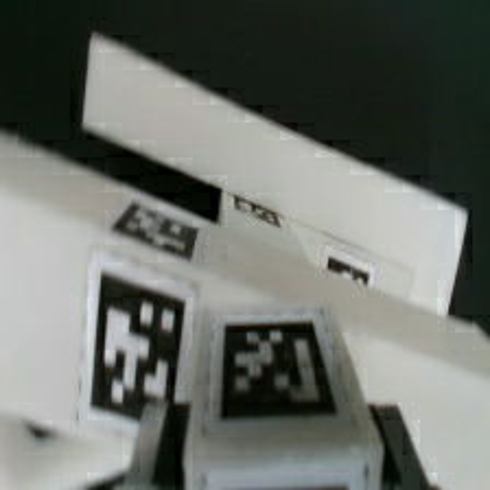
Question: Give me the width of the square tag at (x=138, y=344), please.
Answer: ~26 millimeters

